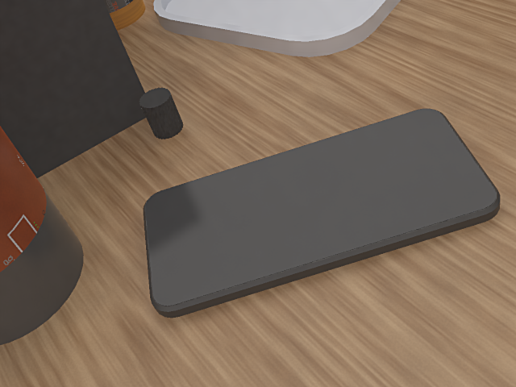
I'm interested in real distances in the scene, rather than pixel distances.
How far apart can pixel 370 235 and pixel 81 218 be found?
0.519ft

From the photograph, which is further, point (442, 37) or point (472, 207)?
point (442, 37)

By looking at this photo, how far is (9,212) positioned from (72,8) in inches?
4.93

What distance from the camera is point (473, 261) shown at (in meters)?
0.25

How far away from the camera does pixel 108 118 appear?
36.6 centimetres

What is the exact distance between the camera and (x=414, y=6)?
1.296 feet

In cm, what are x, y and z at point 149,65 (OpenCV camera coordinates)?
(-7.5, -8.9, 42.1)

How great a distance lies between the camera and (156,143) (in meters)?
0.36

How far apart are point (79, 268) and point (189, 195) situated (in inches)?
2.57

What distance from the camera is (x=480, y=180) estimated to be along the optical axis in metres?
0.27

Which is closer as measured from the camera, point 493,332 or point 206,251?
point 493,332

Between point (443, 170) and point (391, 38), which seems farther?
point (391, 38)

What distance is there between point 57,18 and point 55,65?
2.6 centimetres

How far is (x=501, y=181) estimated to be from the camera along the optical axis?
279mm

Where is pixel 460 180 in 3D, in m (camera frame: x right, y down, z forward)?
(0.091, -0.006, 0.274)

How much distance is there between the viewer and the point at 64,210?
0.34m

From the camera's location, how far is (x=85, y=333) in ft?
0.90
